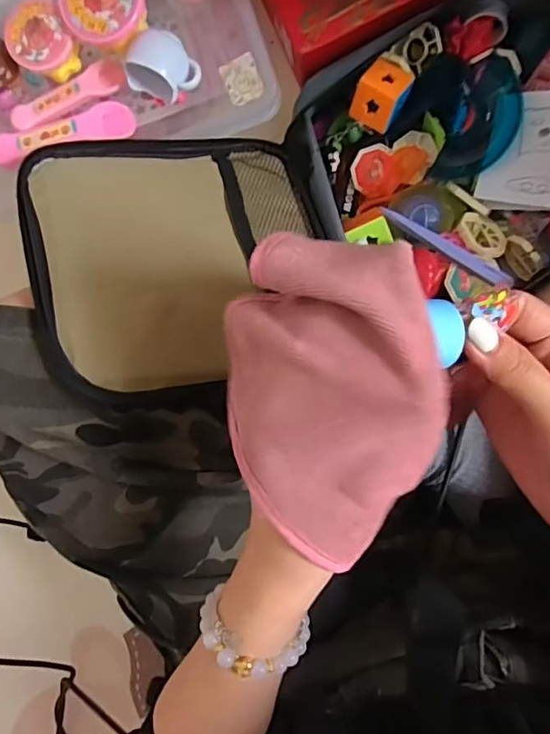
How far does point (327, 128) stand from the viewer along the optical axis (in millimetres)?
514

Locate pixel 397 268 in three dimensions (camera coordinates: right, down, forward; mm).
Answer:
(44, -35, 201)

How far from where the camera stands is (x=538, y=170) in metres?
0.436

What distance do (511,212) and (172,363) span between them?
0.309 m

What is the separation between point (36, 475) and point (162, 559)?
10.2 centimetres

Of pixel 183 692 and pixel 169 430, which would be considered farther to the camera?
pixel 169 430

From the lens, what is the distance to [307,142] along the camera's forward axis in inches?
18.49

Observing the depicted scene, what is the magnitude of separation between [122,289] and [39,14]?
0.786ft

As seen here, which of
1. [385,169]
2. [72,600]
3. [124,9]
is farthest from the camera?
[72,600]

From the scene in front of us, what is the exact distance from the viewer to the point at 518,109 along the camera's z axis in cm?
43.2

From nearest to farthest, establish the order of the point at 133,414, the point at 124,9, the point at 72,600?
the point at 133,414 → the point at 124,9 → the point at 72,600

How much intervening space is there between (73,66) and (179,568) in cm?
41.5

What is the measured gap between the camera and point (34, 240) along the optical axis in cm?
37.5

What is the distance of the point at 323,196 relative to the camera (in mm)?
459

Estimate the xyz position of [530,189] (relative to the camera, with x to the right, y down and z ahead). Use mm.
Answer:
(198, -137, 439)

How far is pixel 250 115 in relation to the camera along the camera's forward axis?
18.83 inches

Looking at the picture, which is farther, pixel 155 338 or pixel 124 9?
pixel 124 9

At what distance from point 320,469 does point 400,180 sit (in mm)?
353

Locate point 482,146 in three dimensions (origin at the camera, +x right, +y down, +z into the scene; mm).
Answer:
(167, -177, 455)

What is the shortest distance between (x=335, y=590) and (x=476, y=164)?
353 millimetres

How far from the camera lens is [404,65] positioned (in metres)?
0.462

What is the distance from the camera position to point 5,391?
13.49 inches

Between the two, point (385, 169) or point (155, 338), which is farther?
point (385, 169)
